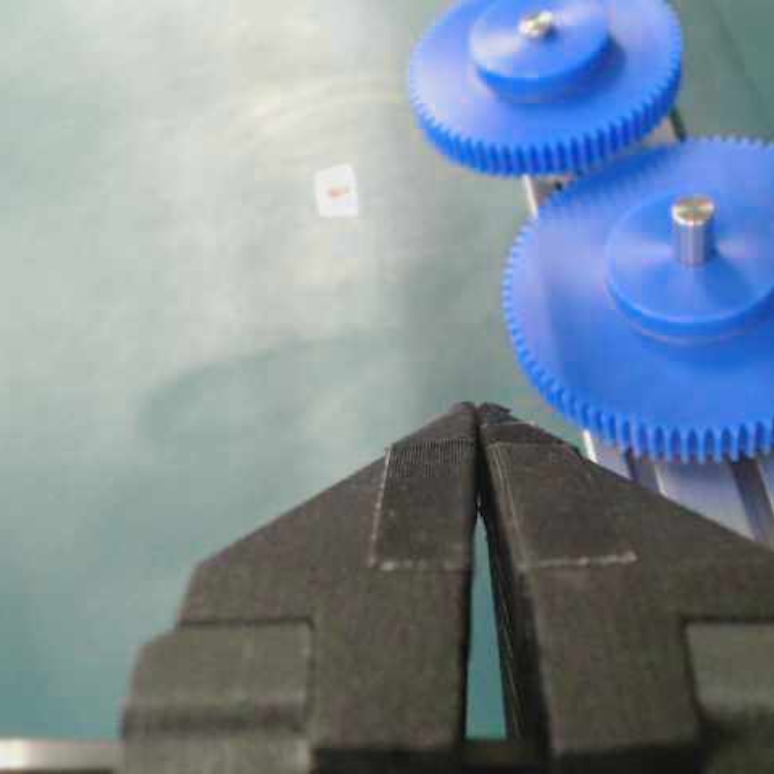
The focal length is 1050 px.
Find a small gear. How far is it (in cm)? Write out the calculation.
Location: (528, 87)
Edge pixels: (410, 87), (678, 87)
Apparent size = 678 - 410 = 268 px
Real size ≈ 9.5 cm
Distance from the camera = focal length * real size / apparent size = 1050 * 9.5 / 268 = 37.2 cm
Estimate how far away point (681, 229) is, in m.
0.302
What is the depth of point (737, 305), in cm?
30.1
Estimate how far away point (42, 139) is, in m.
0.513
